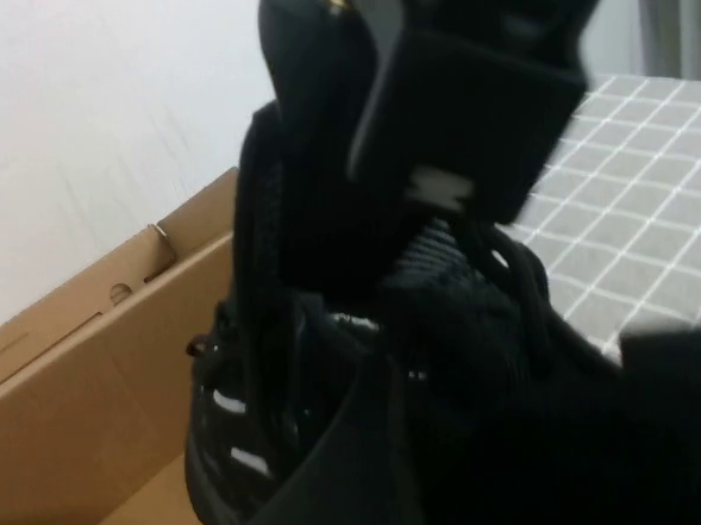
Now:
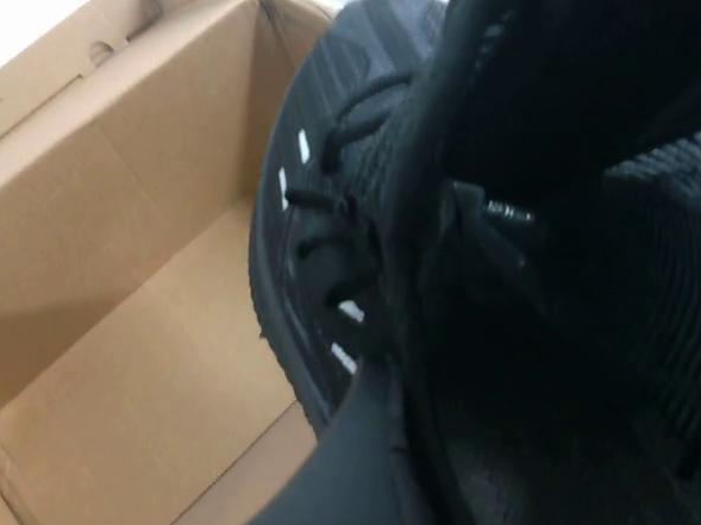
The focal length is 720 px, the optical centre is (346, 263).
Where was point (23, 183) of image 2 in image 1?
[26, 391]
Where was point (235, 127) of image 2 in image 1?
hidden
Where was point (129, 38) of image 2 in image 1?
[146, 280]
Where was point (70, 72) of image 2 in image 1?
[91, 309]
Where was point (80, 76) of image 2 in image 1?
[99, 313]
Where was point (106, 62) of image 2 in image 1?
[123, 300]
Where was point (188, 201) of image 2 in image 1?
[179, 414]
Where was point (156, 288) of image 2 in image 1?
[143, 501]
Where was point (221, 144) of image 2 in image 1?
hidden
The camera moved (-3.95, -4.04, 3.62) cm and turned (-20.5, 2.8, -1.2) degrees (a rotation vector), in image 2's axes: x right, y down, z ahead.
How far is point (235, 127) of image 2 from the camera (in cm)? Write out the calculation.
Match in image 1: hidden, so can't triangulate
Depth by eye: about 46.8 cm
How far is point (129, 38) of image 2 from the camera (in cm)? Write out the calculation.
Match in image 1: (146, 280)
Lens distortion: small
Corrected for the turn = (146, 280) rotated by (20.5, -2.8, 1.2) degrees = (96, 6)
Disparity in x = 96 - 129 = -33 px
Pixels from centre = 96 - 346 = -250 px
Depth = (focal length * move right - pixels from centre * move ahead) / disparity = (720 * (-3.95) - (-250) * 3.62) / (-33) = (-2844 - (-905)) / (-33) = -1939 / (-33) = 58.8 cm
